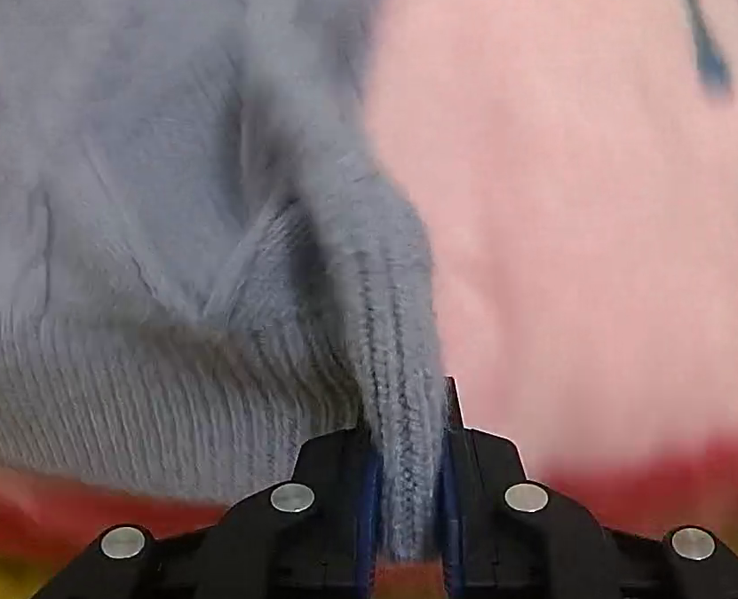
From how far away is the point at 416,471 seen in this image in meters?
0.09

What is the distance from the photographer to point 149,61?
206mm

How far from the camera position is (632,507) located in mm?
181

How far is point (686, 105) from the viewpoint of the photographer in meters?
0.22

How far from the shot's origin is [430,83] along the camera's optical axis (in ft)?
0.71

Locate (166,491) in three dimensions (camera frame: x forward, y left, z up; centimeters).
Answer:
(16.6, 6.8, -6.4)

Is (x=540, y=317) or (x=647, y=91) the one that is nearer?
(x=540, y=317)

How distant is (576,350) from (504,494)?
12.3cm

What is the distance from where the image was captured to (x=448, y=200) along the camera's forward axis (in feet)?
0.66

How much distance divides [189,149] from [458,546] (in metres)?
0.17

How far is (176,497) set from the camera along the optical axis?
0.17 m

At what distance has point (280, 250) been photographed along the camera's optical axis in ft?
0.52

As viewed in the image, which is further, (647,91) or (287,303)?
(647,91)

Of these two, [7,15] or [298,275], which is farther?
[7,15]

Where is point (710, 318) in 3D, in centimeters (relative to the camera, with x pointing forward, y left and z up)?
(19.0, -13.7, -1.0)

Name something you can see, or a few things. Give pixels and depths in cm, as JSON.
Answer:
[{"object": "pink blanket", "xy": [585, 126], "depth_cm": 21.3}]

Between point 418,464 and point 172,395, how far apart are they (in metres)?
0.10

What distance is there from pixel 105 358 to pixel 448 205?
0.14 m
